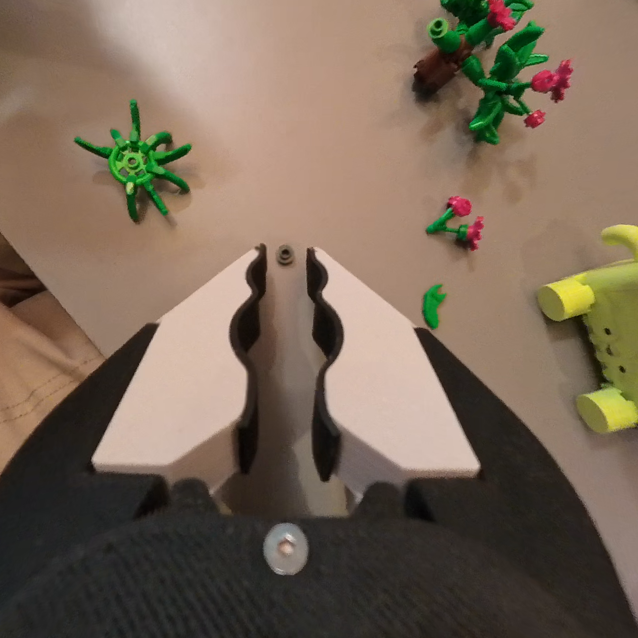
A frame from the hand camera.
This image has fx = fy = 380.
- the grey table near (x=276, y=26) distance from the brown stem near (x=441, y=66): 7.8 centimeters
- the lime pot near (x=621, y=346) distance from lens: 16.3 centimeters
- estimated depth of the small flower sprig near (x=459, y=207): 15.6 centimeters
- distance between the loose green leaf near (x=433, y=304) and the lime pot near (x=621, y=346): 7.1 centimeters
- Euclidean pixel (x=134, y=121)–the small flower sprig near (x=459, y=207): 13.5 centimeters
